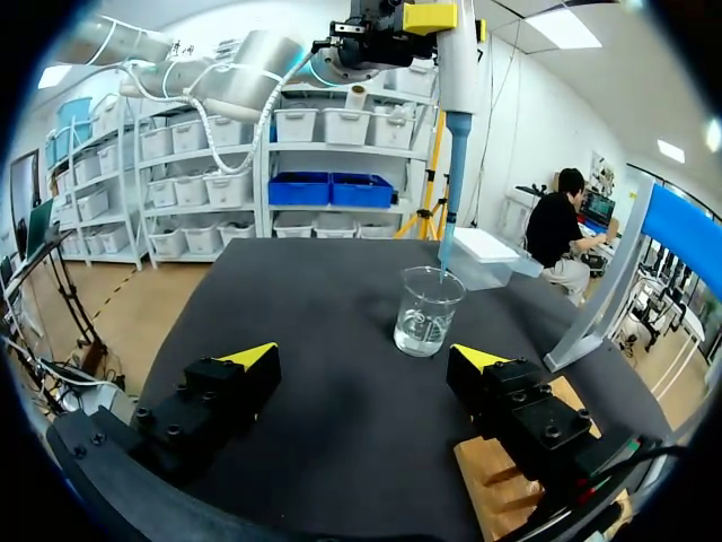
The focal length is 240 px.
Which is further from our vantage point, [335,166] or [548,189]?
[548,189]

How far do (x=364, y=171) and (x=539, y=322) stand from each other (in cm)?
199.5

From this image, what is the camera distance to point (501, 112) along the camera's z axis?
1.86 m

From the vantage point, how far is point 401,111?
123.3cm

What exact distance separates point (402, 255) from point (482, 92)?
95.26 inches

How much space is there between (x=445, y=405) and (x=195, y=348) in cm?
27.1

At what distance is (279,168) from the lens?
1891 millimetres

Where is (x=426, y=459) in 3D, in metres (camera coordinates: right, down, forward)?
(0.050, 0.158, 0.140)

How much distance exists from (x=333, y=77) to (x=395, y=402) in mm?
409

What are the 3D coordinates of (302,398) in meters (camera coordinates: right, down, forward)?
(-0.057, 0.122, 0.187)

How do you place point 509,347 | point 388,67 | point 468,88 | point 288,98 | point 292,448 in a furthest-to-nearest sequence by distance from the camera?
1. point 288,98
2. point 509,347
3. point 388,67
4. point 292,448
5. point 468,88

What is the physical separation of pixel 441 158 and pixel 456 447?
2.29 meters

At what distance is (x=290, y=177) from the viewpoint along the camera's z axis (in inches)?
73.77

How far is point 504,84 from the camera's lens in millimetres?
1693

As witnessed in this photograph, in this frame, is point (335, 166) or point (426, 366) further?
point (335, 166)

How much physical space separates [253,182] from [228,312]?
1.56 meters

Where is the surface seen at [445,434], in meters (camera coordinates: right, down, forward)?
(0.070, 0.149, 0.161)

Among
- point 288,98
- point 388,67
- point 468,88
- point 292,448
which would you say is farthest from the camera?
point 288,98

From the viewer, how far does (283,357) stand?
0.740 feet

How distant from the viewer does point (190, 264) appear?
1.68 m

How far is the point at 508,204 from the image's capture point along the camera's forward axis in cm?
210.7

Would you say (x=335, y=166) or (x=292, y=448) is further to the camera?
(x=335, y=166)

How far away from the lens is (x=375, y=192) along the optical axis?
1547mm
